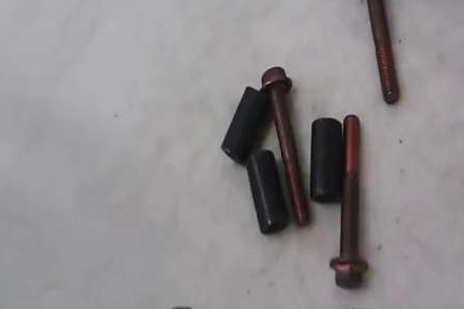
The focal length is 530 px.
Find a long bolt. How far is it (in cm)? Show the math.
Location: (349, 267)
Opposite edges: (349, 115), (349, 287)
Size in pixels = 287 - 115 = 172 px
True size ≈ 8.4 cm
Distance from the camera = focal length * true size / size in pixels = 530 * 8.4 / 172 = 25.9 cm
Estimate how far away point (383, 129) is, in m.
0.26
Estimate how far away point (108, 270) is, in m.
0.29
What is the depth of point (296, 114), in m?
0.28
